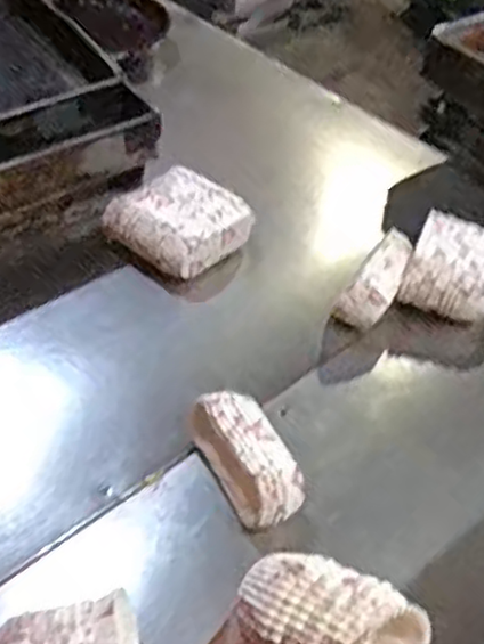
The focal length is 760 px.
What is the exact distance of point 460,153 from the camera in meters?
1.206

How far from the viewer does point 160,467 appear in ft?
2.639

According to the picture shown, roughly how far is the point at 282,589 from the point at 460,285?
676 millimetres

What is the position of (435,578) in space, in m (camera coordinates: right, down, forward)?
(0.181, 0.241, 0.713)

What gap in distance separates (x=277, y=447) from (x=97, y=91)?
575mm

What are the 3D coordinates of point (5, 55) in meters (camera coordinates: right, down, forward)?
(-0.347, -0.391, 1.103)

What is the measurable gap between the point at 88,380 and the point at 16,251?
0.294 meters

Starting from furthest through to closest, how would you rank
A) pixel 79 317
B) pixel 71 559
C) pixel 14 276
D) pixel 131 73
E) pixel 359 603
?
pixel 131 73, pixel 14 276, pixel 79 317, pixel 71 559, pixel 359 603

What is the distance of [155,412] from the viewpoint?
856mm

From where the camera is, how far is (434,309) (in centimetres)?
98.5

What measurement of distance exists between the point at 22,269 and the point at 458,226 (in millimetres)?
620

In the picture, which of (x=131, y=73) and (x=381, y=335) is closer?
(x=381, y=335)

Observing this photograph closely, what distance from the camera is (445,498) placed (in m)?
0.791

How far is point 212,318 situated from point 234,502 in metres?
0.298

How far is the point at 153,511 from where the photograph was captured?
76.5 centimetres

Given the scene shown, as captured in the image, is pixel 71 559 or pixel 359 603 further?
pixel 71 559

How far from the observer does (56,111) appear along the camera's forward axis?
1.015 m

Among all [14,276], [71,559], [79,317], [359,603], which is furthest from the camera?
[14,276]

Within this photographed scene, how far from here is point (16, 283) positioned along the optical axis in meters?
1.104

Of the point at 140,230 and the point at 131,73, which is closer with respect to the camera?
the point at 140,230

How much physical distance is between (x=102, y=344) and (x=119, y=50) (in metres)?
0.798

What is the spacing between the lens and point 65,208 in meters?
1.077

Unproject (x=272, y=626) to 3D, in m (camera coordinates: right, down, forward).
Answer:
(0.015, 0.149, 0.367)
